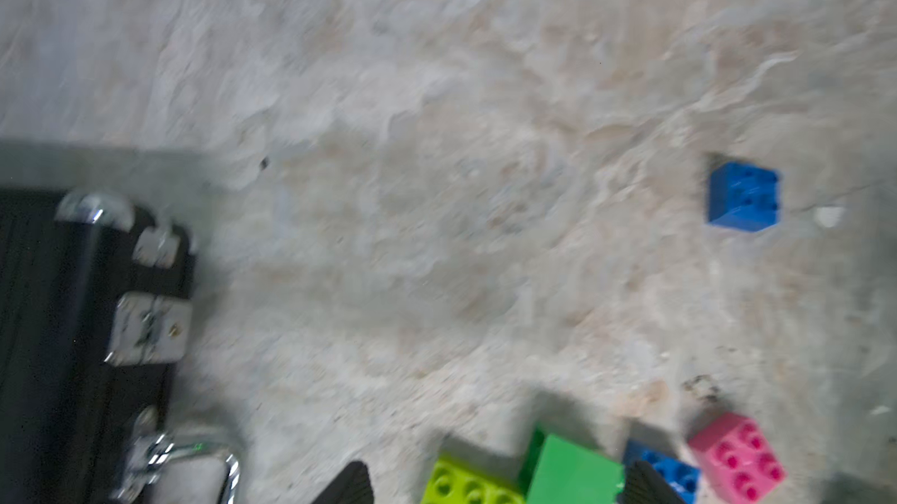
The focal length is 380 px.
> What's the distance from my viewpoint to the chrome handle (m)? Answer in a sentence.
The chrome handle lies at roughly 0.164 meters from the camera.
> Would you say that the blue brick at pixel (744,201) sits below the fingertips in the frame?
No.
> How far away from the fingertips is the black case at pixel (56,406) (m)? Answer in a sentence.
The distance separating the black case at pixel (56,406) from the fingertips is 0.168 meters.
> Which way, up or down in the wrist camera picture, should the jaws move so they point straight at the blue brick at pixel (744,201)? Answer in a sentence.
In the wrist camera frame, the gripper points at the blue brick at pixel (744,201) by going up.
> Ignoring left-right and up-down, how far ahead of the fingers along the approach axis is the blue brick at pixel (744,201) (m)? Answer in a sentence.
In the pointing direction, the distance still to close between the jaws and the blue brick at pixel (744,201) is 0.148 meters.
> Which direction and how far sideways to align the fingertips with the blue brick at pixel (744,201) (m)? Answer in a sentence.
The left/right gap between the gripper fingers and the blue brick at pixel (744,201) measures 0.145 meters right.
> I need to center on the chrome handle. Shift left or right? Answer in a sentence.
Relative to the end effector, the chrome handle falls on the left.
